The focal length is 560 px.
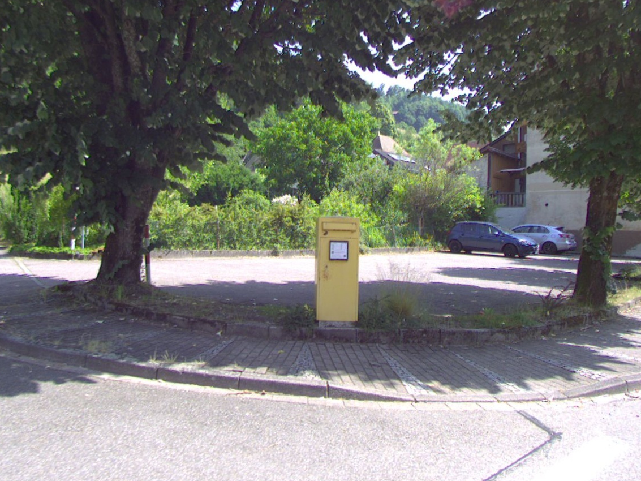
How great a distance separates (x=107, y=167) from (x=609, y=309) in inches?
315

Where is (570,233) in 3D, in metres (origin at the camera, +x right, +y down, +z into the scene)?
(12.34, -0.34, 29.25)

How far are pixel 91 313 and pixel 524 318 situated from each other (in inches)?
225

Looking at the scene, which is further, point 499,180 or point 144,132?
point 499,180

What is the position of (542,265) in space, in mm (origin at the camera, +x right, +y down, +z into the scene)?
(7605, 820, 20263)

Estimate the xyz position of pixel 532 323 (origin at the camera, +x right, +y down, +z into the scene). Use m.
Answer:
(2.73, 1.04, 7.61)

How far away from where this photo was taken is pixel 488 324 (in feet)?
24.0

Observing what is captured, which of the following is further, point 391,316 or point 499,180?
point 499,180

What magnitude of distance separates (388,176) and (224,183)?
1294 cm

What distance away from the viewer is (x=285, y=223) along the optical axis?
1977 centimetres

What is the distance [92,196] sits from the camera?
296 inches

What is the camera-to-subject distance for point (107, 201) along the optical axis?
7185 millimetres

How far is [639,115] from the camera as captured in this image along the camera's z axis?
8374 millimetres

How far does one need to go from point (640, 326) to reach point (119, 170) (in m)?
8.01

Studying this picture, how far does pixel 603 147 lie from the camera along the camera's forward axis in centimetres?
903

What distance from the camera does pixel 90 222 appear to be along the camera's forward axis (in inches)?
301

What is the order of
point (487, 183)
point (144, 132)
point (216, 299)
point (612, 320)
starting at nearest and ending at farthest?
point (144, 132) → point (216, 299) → point (612, 320) → point (487, 183)

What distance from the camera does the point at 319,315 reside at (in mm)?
6709

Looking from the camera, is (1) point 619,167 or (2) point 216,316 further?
(1) point 619,167

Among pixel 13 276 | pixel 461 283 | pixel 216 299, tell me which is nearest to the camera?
pixel 216 299

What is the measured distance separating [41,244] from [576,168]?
1350 cm

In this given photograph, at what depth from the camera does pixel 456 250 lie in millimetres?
26727

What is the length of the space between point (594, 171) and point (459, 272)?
727 centimetres
